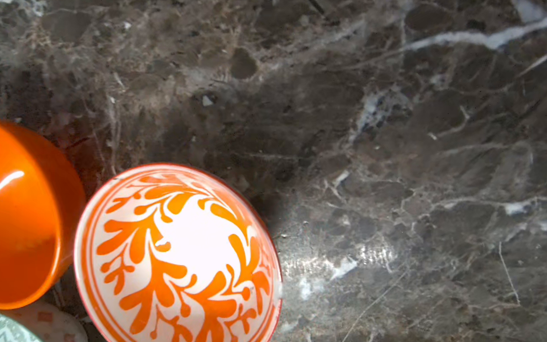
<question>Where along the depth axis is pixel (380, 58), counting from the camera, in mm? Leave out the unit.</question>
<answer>180</answer>
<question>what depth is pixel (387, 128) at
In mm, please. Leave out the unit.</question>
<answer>185</answer>
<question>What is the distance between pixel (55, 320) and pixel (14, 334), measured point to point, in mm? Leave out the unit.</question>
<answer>75</answer>
